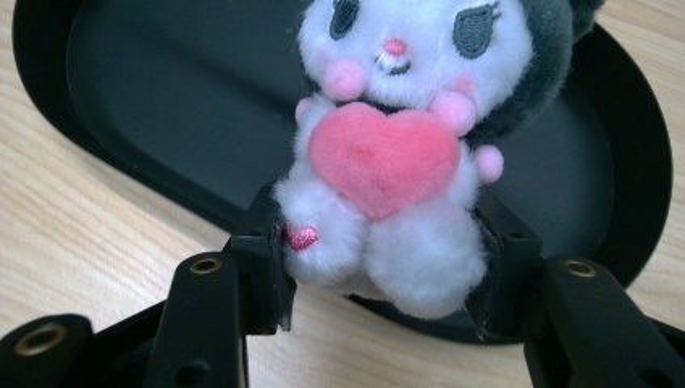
- If rows were numbered upward starting from the bottom edge, which of the plush doll or the pink heart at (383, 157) would be in a lower-numbered row?
- The pink heart.
- If the screen darkens row by row starting at the bottom, which of the pink heart or the plush doll goes dark first?
- The pink heart.
